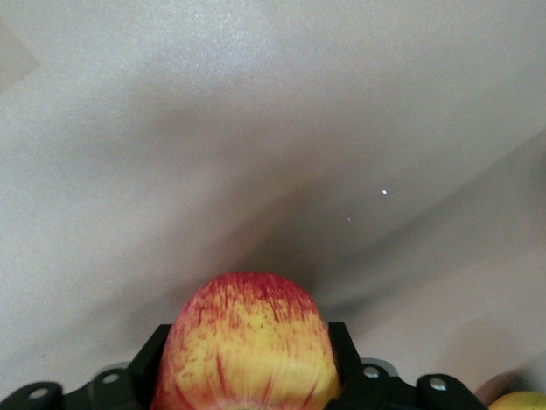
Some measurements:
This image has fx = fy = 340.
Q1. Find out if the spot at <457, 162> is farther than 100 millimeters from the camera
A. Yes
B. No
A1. A

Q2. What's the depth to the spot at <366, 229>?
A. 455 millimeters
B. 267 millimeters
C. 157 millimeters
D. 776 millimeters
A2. C

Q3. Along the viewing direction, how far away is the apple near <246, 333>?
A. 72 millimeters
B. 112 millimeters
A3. B

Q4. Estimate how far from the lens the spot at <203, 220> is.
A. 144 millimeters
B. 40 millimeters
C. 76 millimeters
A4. A

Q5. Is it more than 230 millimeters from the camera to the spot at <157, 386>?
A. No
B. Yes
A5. A

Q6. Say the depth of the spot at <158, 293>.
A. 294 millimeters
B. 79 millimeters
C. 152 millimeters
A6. C

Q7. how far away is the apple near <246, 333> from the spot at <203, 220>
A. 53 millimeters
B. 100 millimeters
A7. A

